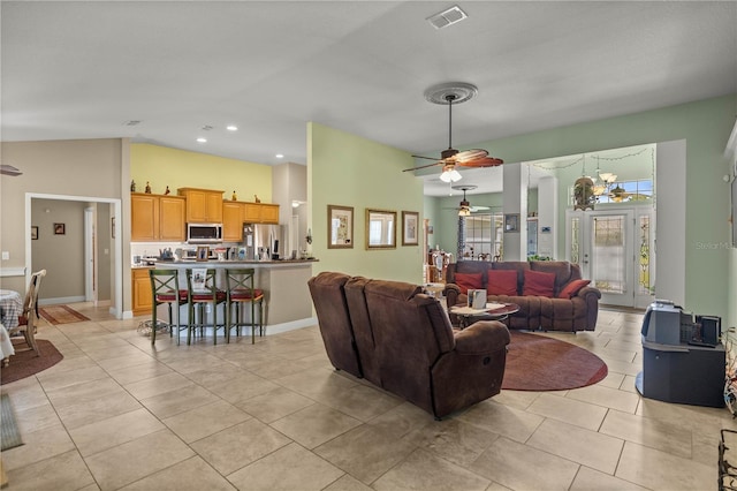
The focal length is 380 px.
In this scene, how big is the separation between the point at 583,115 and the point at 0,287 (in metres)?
9.01

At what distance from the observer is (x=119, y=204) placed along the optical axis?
6.71 m

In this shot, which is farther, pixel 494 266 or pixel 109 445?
pixel 494 266

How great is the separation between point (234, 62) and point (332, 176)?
2791 millimetres

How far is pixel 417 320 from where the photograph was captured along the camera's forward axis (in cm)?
269

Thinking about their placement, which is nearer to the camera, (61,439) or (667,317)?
(61,439)

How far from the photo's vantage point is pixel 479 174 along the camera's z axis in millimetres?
9672

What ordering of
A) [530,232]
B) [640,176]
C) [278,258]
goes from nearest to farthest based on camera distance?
[278,258], [640,176], [530,232]

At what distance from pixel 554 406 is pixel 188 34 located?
424cm

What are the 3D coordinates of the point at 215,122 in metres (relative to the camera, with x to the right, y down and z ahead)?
(-2.35, -1.89, 5.86)

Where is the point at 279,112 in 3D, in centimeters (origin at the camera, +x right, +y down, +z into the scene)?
(-127, -189, 539)

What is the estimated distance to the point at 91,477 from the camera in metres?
2.17

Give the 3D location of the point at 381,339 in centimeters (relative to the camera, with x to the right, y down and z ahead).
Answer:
(11, 77, 310)

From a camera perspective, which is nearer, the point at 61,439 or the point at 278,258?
the point at 61,439

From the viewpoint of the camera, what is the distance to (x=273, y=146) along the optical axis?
7363 millimetres

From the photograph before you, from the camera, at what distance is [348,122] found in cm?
597

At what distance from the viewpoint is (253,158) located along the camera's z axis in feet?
27.7

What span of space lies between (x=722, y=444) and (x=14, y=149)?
27.3ft

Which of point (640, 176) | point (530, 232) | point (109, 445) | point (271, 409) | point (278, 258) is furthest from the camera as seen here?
point (530, 232)

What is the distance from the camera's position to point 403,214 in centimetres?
806

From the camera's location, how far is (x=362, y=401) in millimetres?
3162

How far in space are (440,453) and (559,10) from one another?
338 cm

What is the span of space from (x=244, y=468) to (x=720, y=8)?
480 centimetres
